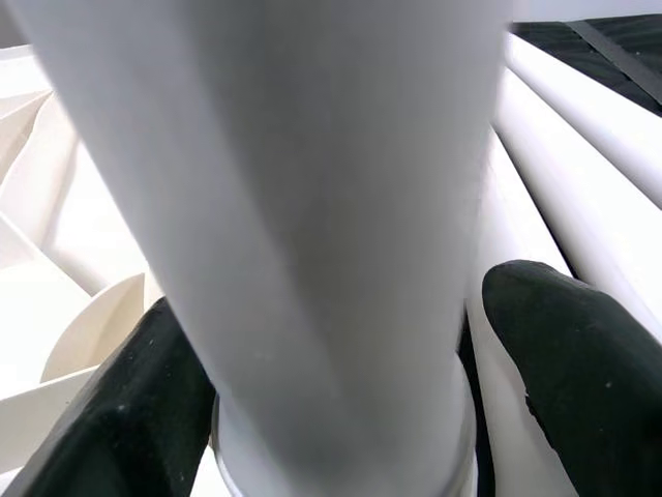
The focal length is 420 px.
Pixel (197, 450) from pixel (187, 431), distance (millimetres)? Roughly is fine. Say it as you would aloud.
Answer:
Six millimetres
Camera-to-pixel (298, 476) range (millimetres)? Roughly is fine. Say it as you would aloud.
Answer:
Sixty-seven millimetres
the depth at pixel (433, 472) (millimetres)? Roughly is fine. Say it as you would aloud.
Answer:
Sixty-nine millimetres
Out of pixel (197, 450) and pixel (372, 15), which one is the farther away?
Answer:
Pixel (197, 450)
Quick one: depth of pixel (192, 401) (millimetres)? Roughly is fine. Say it as you would aloud.
Answer:
Sixty-five millimetres
Estimate the distance between the camera and pixel (187, 431). Report lengths in millimetres. Roughly is fine. Say it as you would aloud.
Answer:
Sixty-four millimetres
